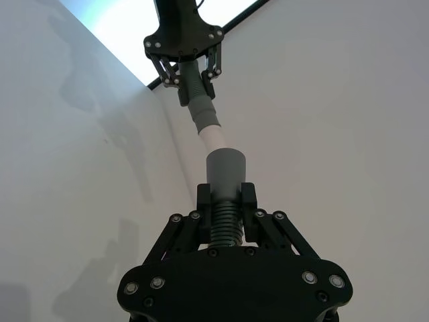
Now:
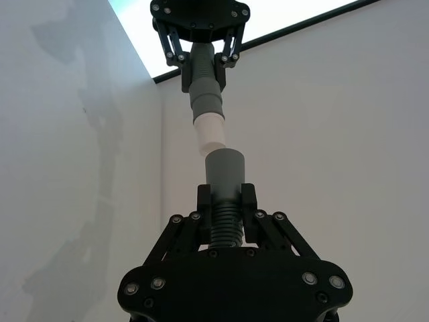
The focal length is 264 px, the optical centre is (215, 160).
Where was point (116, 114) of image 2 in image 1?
[131, 131]
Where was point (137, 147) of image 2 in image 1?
[157, 155]
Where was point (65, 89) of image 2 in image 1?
[86, 125]
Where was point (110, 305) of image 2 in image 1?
hidden
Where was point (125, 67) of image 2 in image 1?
[123, 84]
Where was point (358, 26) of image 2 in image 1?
out of view
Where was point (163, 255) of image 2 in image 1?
on the gripper
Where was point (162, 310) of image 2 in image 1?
on the gripper
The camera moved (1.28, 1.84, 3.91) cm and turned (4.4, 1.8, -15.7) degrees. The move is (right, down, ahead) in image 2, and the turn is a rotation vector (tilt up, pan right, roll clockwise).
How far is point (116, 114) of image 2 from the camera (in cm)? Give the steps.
In image 1: (131, 131)
Lens distortion: small
Without the rotation = (131, 131) rotated by (-4.4, -1.8, 15.7) degrees = (131, 128)
Parallax in x = 131 − 116 = 15 px
Pixels from centre = 131 − 215 = -84 px
Depth = (focal length × move right − pixels from centre × move ahead) / parallax = (264 × 1.28 − (-84) × 3.91) / 15 = (337.92 − (-328.44)) / 15 = 666.36 / 15 = 44.4 cm
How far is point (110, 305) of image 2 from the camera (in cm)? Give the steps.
In image 1: hidden, so can't triangulate
Depth ≈ 29.0 cm
